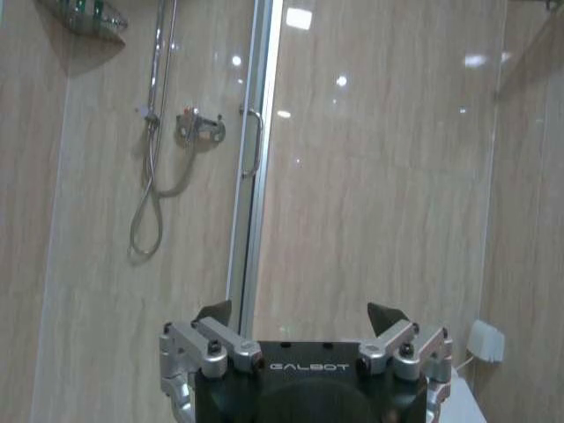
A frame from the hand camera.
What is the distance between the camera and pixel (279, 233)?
1.27 m

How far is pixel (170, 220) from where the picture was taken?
1.22 m

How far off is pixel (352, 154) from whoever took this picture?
1.31 m

